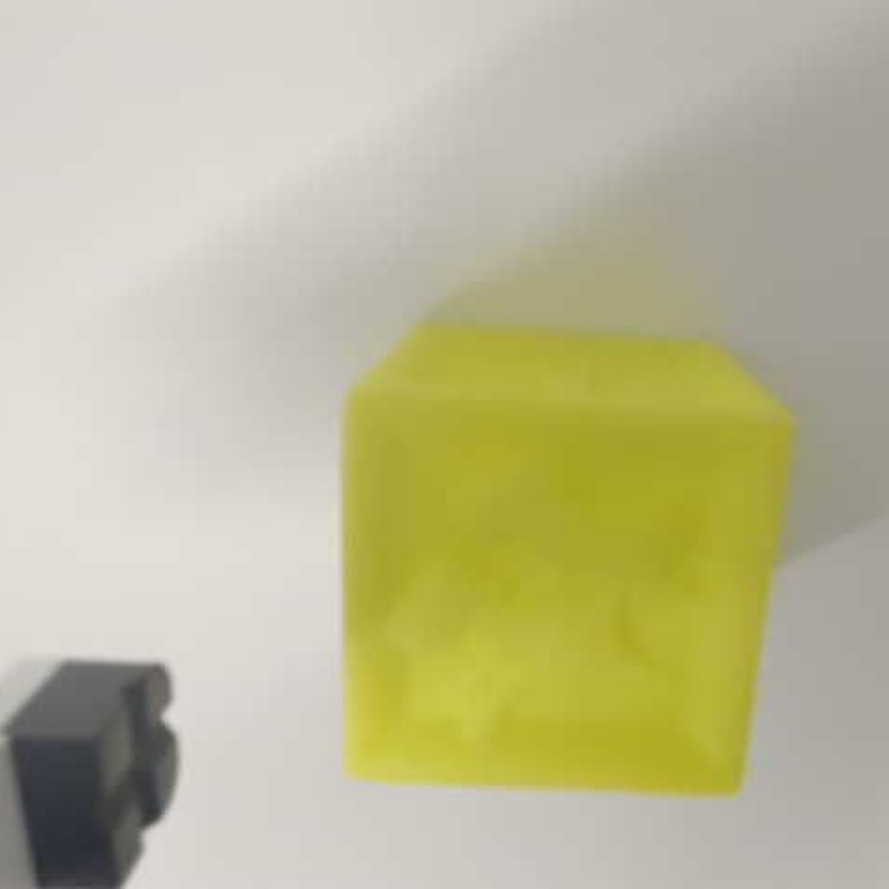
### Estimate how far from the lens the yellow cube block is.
The camera is 0.115 m from the yellow cube block.

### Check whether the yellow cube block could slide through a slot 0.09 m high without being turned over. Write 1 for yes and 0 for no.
1

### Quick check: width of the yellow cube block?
Somewhere near 0.051 m.

